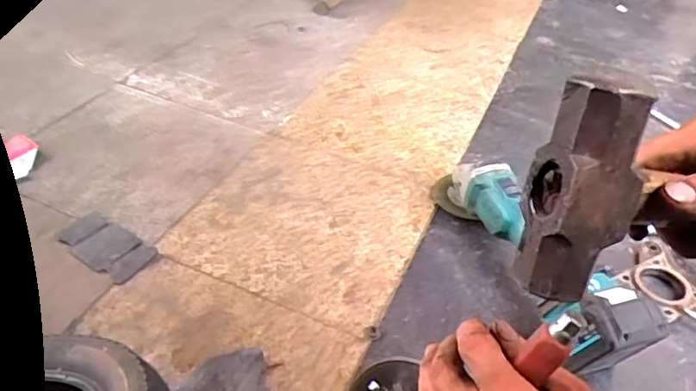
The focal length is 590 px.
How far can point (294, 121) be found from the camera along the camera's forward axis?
0.980 m

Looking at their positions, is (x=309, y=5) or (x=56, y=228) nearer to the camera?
(x=56, y=228)

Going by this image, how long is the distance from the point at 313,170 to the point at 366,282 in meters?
0.228

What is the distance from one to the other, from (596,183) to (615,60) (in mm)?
1160

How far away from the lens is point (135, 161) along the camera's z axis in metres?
0.863

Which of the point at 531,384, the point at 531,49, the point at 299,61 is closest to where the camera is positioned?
the point at 531,384

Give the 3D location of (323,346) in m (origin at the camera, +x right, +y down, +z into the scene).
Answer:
(-0.027, 0.168, 0.652)

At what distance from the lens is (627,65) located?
4.290 ft

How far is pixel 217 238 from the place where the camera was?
763mm

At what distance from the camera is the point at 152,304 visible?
0.676 meters

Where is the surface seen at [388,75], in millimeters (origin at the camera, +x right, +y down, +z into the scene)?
(80, -236, 1151)

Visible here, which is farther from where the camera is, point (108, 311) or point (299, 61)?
point (299, 61)

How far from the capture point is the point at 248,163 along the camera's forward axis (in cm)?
88.0

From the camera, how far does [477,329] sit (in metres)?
0.362

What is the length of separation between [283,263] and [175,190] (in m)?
0.206

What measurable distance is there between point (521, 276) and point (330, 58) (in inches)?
35.27

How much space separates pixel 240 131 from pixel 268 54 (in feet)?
0.863

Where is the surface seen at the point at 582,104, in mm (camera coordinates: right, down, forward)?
(118, -46, 295)

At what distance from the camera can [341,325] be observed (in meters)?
0.677

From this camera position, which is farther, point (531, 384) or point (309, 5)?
point (309, 5)

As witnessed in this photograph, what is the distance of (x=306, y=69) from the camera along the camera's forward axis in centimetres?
110.7

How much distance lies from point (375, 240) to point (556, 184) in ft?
1.572

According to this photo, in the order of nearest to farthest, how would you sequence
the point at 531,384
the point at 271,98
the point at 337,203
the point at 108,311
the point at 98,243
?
the point at 531,384, the point at 108,311, the point at 98,243, the point at 337,203, the point at 271,98
